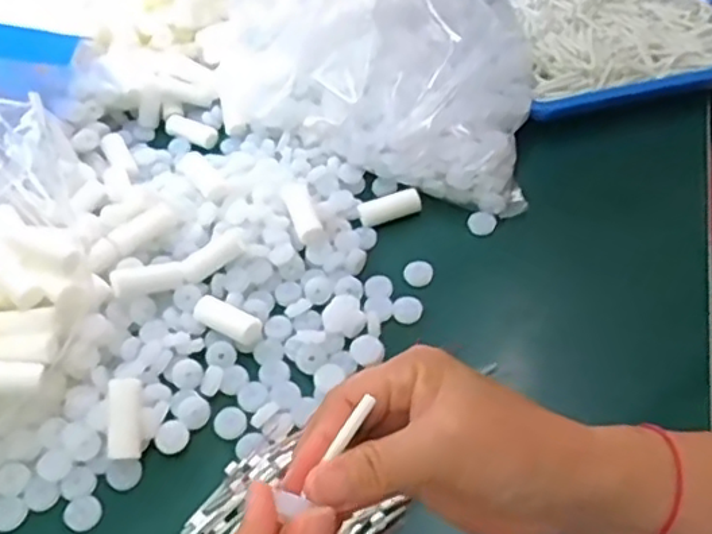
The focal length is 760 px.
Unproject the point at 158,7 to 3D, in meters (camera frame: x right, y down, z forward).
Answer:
(-0.206, -0.271, 0.794)

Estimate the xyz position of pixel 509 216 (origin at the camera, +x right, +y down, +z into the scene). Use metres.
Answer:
(0.121, -0.040, 0.597)

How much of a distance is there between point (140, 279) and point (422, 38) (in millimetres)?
319

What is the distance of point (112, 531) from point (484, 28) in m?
0.499

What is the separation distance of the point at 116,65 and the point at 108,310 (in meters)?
0.310

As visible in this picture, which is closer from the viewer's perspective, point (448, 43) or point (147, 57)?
point (448, 43)

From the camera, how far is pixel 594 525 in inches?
12.36

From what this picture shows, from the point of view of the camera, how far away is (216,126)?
0.740m

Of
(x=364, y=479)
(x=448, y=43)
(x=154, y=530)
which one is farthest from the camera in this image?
(x=448, y=43)

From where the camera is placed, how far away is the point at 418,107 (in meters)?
0.639

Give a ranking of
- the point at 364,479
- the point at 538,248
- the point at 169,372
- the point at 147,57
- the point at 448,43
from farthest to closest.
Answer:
1. the point at 147,57
2. the point at 448,43
3. the point at 538,248
4. the point at 169,372
5. the point at 364,479

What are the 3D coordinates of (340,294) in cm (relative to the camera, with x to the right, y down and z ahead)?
(-1.1, 2.0, 55.6)

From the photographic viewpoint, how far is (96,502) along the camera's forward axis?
0.469 meters

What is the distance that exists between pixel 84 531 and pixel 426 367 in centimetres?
27.3

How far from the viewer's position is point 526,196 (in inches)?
24.11

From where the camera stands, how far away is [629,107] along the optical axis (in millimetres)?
666

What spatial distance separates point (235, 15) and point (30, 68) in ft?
0.665

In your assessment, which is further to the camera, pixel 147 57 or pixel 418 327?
pixel 147 57

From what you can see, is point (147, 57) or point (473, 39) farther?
point (147, 57)

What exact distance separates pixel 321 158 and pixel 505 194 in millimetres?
163

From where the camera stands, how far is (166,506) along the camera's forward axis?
466 mm

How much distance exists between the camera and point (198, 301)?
55.6 centimetres

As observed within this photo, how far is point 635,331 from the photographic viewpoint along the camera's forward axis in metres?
0.563
